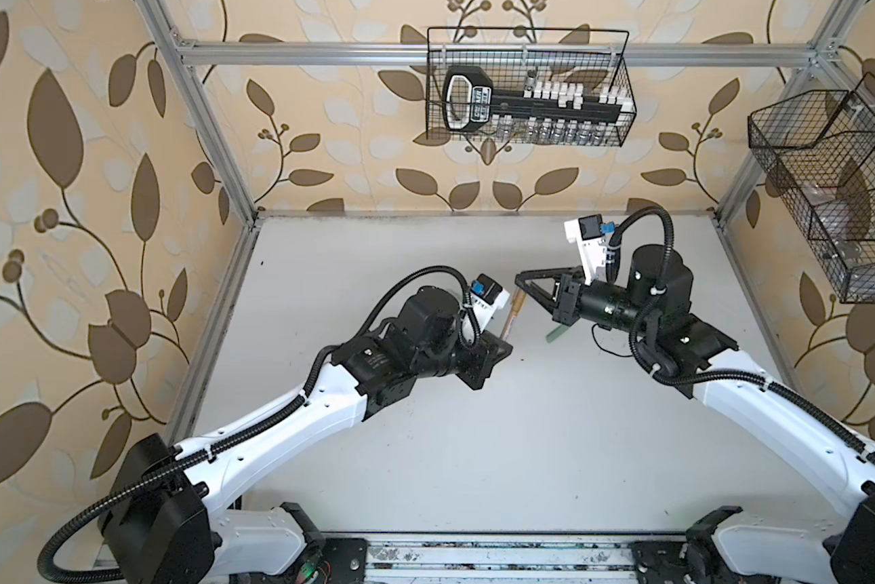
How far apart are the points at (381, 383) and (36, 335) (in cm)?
48.1
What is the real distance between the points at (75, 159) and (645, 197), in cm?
113.4
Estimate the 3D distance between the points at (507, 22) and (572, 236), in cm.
46.6
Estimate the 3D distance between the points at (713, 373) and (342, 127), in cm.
85.1
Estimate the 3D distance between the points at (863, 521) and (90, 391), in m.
0.934
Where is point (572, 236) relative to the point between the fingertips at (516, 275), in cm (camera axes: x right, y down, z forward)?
6.6, -5.4, -6.7
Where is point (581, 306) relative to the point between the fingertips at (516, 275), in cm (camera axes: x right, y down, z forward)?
7.7, 4.0, -6.8
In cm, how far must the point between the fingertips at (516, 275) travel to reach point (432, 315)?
19.8
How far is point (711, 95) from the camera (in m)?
1.015
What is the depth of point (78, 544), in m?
0.384
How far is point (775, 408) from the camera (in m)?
0.495
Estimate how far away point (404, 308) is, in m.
0.584
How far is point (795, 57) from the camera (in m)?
0.925
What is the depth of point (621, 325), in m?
0.643
